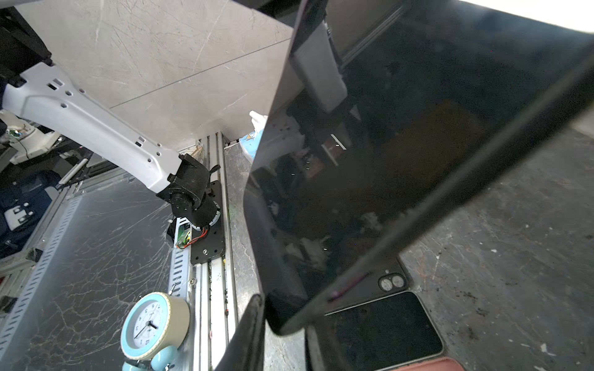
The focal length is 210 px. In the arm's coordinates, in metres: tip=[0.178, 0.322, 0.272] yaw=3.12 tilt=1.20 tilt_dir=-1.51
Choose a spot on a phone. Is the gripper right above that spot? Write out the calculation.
Phone: pixel (382, 334)
Spot straight below the gripper: (287, 304)
Gap right in the image ≈ 0.083 m
Gap up in the image ≈ 0.024 m (measured parallel to the ground, though from here the point appears below the landing spot)
Image right, in the arm's axes = (cos(yaw), sin(yaw)) = (cos(3.12), sin(3.12)) = (-1.000, 0.022)
Image up, in the arm's axes = (-sin(yaw), cos(yaw)) = (-0.022, -1.000)
Move = gap right × image right + gap up × image up = 0.083 × (-1.000, 0.022) + 0.024 × (-0.022, -1.000) = (-0.084, -0.022) m
Target = tip + move = (0.178, 0.322) + (-0.084, -0.022) = (0.094, 0.300) m
Length of the move = √((-0.084)² + (-0.022)²) = 0.087 m
Lined up (within 0.02 m)? 0.087 ≥ 0.02, so no
